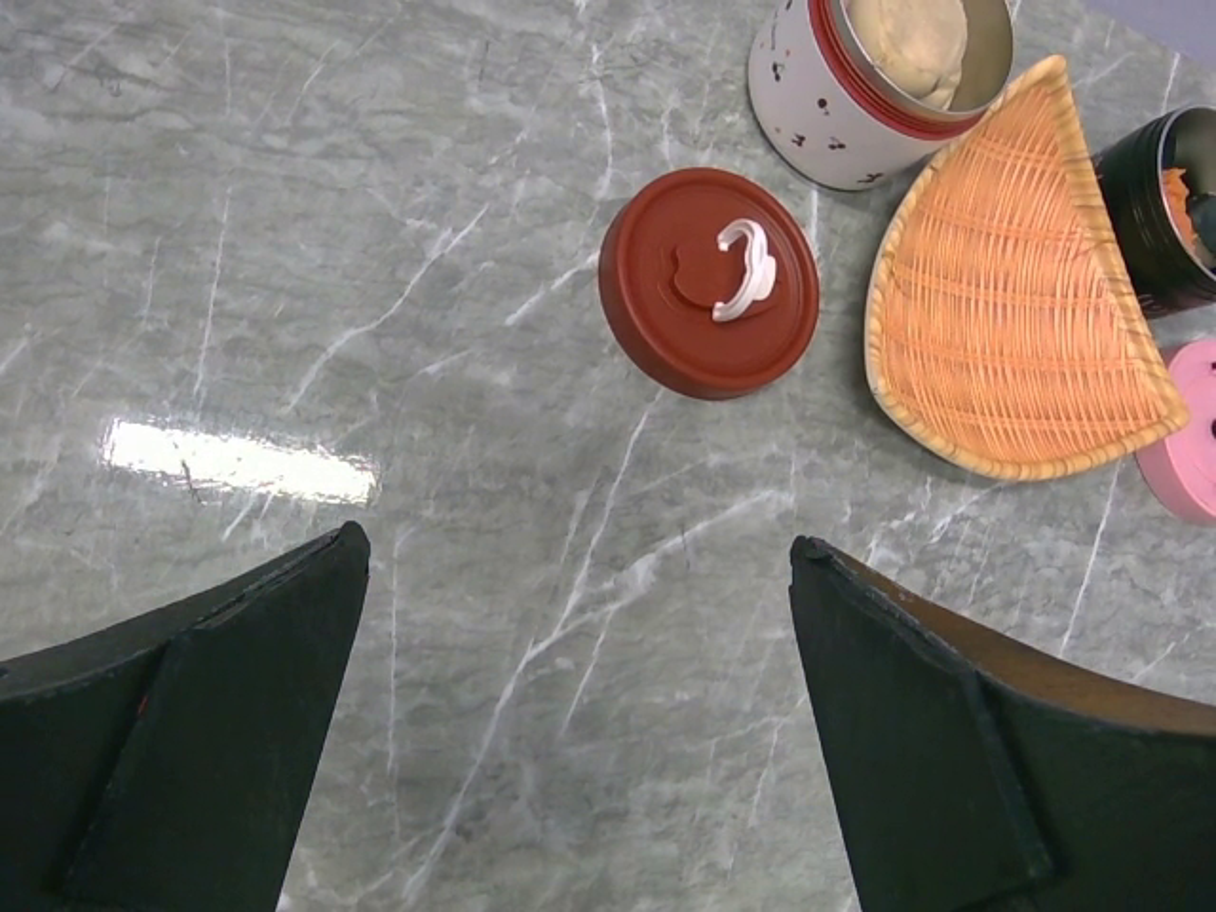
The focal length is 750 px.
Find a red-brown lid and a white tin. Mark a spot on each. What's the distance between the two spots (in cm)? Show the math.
Red-brown lid: pixel (711, 282), depth ~ 36.1 cm
White tin: pixel (878, 86), depth ~ 33.9 cm
Offset in the image plane ~ 11.3 cm
Depth offset = 36.1 - 33.9 = 2.2 cm
Total distance = sqrt(offset in the image plane**2 + depth offset**2) = sqrt(11.3**2 + 2.2**2) = 11.5 cm
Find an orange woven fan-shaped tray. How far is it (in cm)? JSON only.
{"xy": [1017, 314], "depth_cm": 44.4}
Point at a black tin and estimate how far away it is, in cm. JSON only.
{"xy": [1173, 198], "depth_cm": 43.0}
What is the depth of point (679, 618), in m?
0.35
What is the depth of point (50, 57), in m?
0.29
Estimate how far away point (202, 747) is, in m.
0.09
